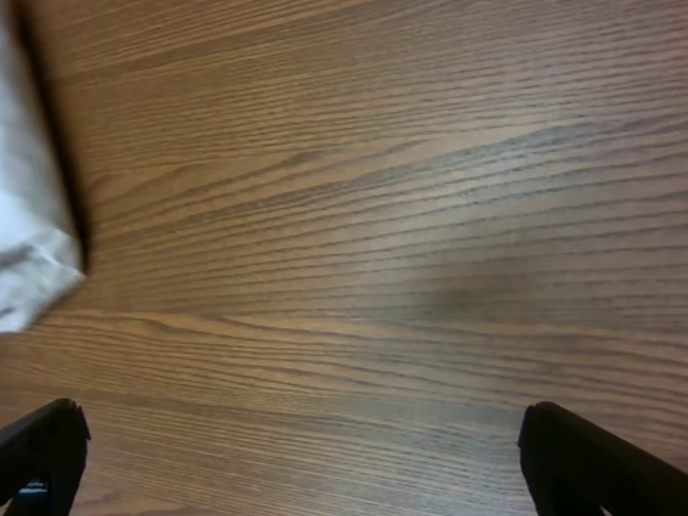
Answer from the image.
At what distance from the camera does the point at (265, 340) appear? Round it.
around 0.35 meters
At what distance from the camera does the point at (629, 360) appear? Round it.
around 0.28 meters
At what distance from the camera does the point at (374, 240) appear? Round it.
around 0.32 meters
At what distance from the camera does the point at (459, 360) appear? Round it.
around 0.31 meters
